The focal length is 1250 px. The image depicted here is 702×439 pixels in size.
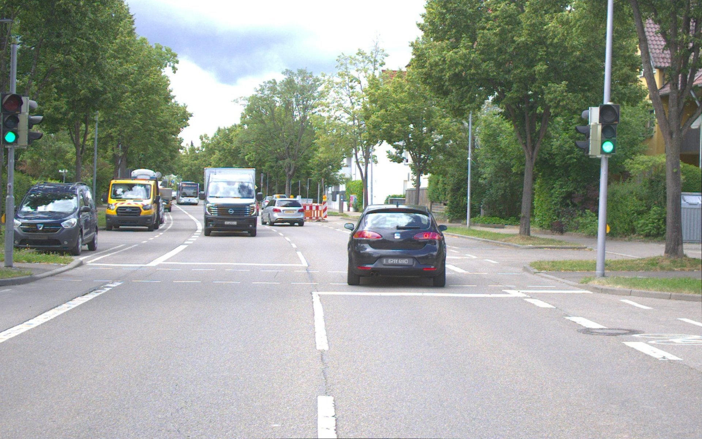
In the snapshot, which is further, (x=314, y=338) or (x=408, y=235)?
(x=408, y=235)

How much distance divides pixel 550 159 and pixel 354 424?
4431 cm

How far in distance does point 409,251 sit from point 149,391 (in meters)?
11.4

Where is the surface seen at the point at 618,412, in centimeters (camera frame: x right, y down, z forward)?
(200, 146, 932)

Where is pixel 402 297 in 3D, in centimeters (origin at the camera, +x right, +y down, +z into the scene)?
(85, 130, 1985)

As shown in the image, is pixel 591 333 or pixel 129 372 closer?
pixel 129 372

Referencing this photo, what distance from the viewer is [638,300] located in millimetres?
20021

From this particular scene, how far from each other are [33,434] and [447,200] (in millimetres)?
70118

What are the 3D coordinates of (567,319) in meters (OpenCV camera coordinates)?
(2.91, 1.38, 16.67)

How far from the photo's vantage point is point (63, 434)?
810 cm

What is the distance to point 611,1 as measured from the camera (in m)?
27.7

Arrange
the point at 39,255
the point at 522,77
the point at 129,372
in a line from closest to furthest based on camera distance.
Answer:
the point at 129,372 → the point at 39,255 → the point at 522,77

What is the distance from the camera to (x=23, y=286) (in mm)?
20545

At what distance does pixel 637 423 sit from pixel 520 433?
0.98m

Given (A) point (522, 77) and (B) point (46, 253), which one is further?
(A) point (522, 77)

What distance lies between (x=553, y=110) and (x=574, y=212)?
934 centimetres

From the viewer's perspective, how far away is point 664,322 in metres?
16.5

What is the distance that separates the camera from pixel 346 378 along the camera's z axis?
10.8 meters

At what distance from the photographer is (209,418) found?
886cm

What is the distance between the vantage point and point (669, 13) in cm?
2880

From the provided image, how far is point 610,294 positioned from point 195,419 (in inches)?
529

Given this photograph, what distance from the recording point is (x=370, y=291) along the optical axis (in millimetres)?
20922

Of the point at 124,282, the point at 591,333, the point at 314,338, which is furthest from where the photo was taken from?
the point at 124,282
